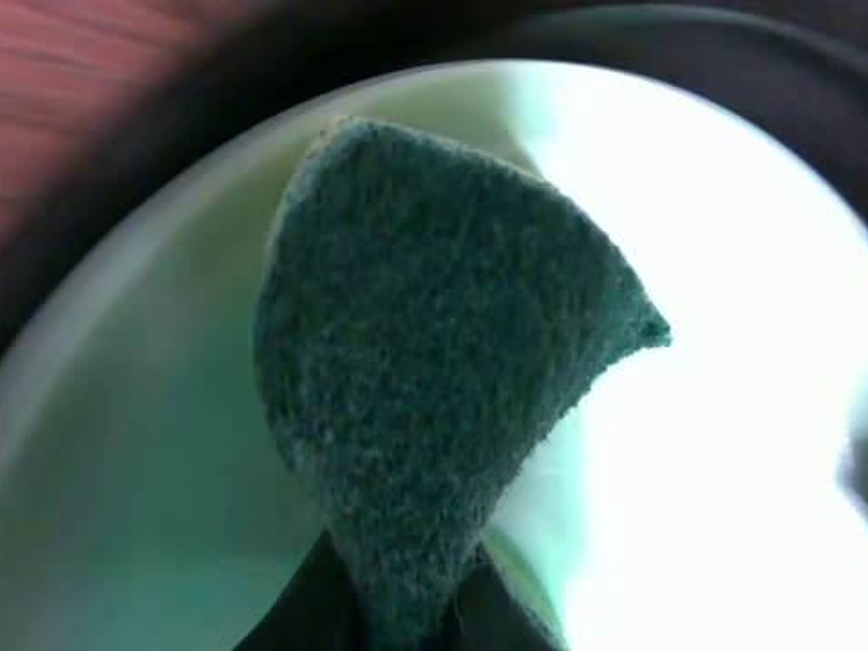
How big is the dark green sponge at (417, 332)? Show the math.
Actual span ≈ 4.9 cm
Edge pixels: (301, 480), (539, 180)
Apparent span = √((539 − 301)² + (480 − 180)²) = 383 px
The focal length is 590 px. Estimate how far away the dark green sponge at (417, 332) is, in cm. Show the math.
Distance = focal length × actual span / apparent span = 590 × 4.9 / 383 = 7.5 cm
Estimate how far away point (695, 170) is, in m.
0.126
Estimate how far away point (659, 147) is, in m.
0.123
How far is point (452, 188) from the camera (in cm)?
7.3
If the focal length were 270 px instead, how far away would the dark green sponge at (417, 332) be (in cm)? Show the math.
Distance = focal length × actual span / apparent span = 270 × 4.9 / 383 = 3.5 cm
